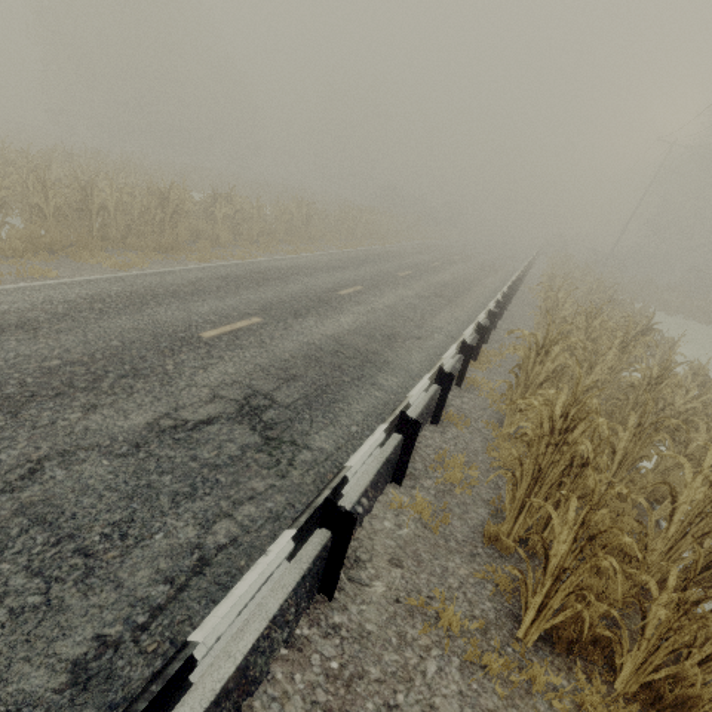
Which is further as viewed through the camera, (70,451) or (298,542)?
(70,451)

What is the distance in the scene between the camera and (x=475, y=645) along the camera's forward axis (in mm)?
3697

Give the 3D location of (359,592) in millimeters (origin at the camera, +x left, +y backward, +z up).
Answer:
(-27, -3954, -2038)

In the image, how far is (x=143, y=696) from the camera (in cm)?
194

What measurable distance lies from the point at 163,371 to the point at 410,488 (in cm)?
360

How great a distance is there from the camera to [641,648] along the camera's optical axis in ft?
11.8

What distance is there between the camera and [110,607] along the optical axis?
3069mm

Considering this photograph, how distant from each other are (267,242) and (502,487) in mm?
15158

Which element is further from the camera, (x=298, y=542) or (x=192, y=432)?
(x=192, y=432)

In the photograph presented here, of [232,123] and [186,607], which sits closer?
[186,607]

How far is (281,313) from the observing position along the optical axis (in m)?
10.1

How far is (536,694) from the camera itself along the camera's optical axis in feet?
11.4

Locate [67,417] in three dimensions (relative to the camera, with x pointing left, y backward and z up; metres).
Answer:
(3.04, -4.85, -0.66)

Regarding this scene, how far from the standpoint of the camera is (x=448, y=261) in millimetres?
26566

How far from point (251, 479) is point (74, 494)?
5.15 ft

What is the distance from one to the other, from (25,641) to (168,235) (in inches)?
525

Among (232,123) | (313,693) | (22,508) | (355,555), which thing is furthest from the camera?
(232,123)

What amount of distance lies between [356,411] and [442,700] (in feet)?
13.0

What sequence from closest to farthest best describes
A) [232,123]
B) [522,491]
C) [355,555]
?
[355,555]
[522,491]
[232,123]

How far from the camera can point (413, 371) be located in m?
8.99
